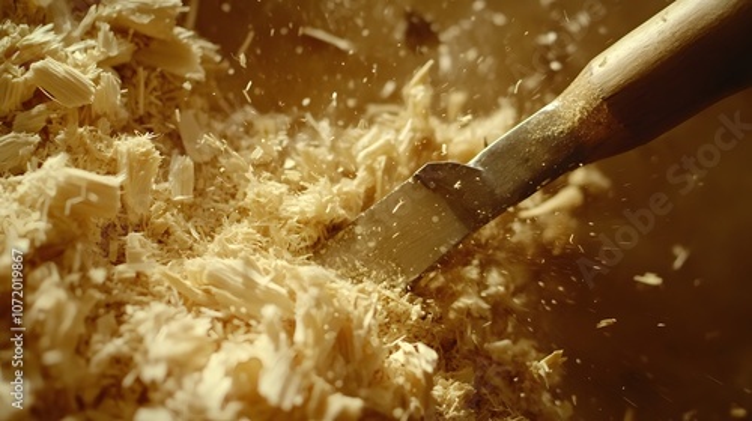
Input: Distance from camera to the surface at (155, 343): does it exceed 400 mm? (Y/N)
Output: N
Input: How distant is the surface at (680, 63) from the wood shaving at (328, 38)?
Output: 105 mm
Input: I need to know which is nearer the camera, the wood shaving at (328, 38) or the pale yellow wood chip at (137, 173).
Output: the pale yellow wood chip
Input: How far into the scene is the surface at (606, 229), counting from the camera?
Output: 273 mm
